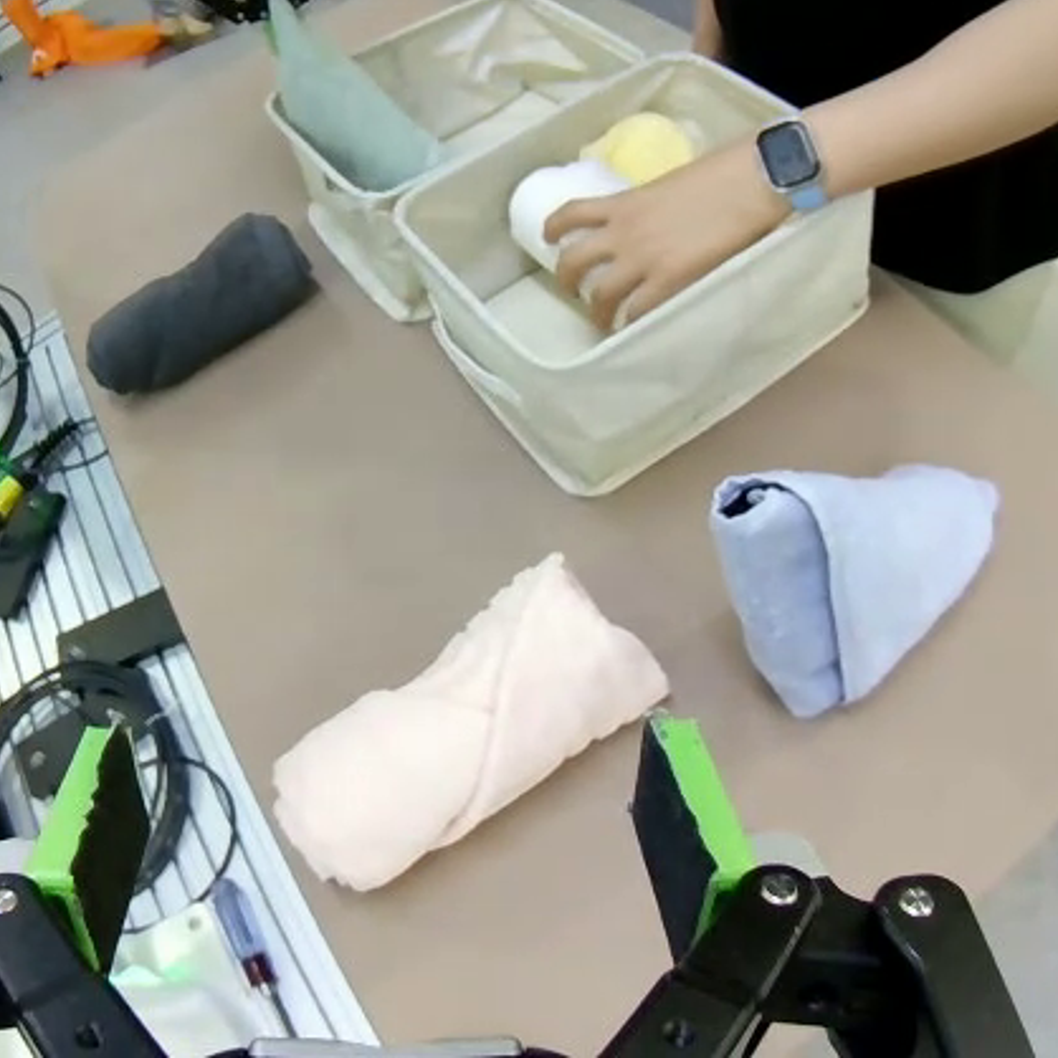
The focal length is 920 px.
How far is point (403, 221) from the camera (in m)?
0.631
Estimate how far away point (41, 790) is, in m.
0.759
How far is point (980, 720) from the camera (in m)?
0.451
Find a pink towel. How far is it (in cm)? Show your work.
Pixel: (540, 677)
Edges: (304, 854), (608, 622)
Apparent span = √((608 − 304)² + (854 − 622)²) = 382 px
Actual span ≈ 20.7 cm
Distance = focal length × actual span / apparent span = 920 × 20.7 / 382 = 49.9 cm
